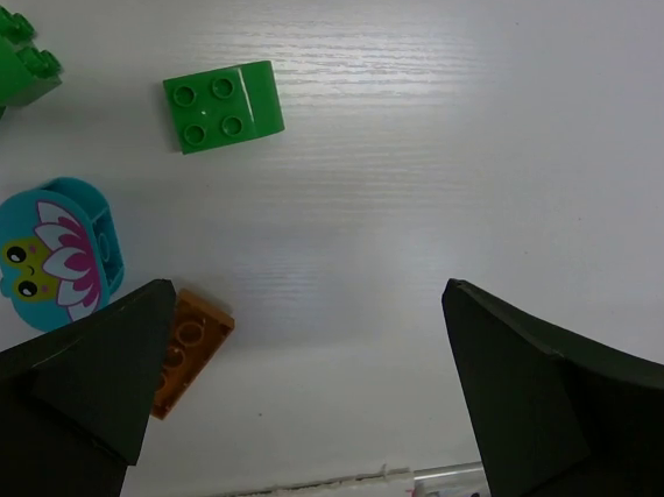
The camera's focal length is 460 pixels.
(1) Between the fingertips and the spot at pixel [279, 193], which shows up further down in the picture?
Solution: The fingertips
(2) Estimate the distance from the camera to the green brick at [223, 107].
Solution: About 192 mm
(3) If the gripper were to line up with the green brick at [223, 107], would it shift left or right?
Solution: Left
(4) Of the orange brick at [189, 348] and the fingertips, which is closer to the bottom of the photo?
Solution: The orange brick at [189, 348]
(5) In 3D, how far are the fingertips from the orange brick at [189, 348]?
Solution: About 107 mm
